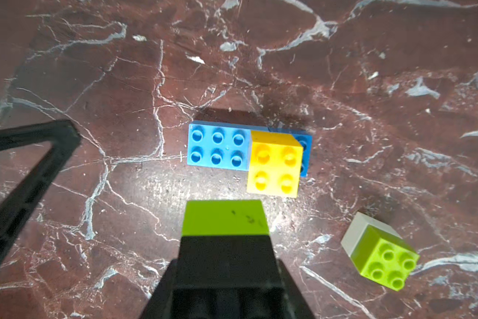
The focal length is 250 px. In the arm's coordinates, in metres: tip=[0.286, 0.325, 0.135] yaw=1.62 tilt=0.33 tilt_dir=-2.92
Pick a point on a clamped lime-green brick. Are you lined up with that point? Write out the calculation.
Clamped lime-green brick: at (225, 218)
Spot straight below the gripper: (227, 271)
Error right in the image: about -0.001 m
Error up in the image: about 0.019 m
Image right, in the arm's axes = (cos(yaw), sin(yaw)) = (cos(1.62), sin(1.62)) = (-0.049, 0.999)
Image up, in the arm's axes = (-sin(yaw), cos(yaw)) = (-0.999, -0.049)
Move = error right * image right + error up * image up = -0.001 * (-0.049, 0.999) + 0.019 * (-0.999, -0.049) = (-0.019, -0.002) m
Goal = tip + move = (0.286, 0.325) + (-0.019, -0.002) = (0.267, 0.323) m
Distance to move = sqrt((-0.019)^2 + (-0.002)^2) = 0.019 m
Lined up (within 0.02 m)? 0.019 < 0.02, so yes
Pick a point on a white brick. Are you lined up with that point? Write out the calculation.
White brick: at (353, 235)
Spot straight below the gripper: (227, 271)
Error right in the image: about 0.102 m
Error up in the image: about -0.048 m (as if seen from straight overhead; perspective puts the point's pixel above the landing spot)
Image right, in the arm's axes = (cos(yaw), sin(yaw)) = (cos(1.62), sin(1.62)) = (-0.049, 0.999)
Image up, in the arm's axes = (-sin(yaw), cos(yaw)) = (-0.999, -0.049)
Move = error right * image right + error up * image up = 0.102 * (-0.049, 0.999) + (-0.048) * (-0.999, -0.049) = (0.043, 0.104) m
Goal = tip + move = (0.286, 0.325) + (0.043, 0.104) = (0.329, 0.429) m
Distance to move = sqrt(0.043^2 + 0.104^2) = 0.113 m
Lined up (within 0.02 m)? 0.113 >= 0.02, so no
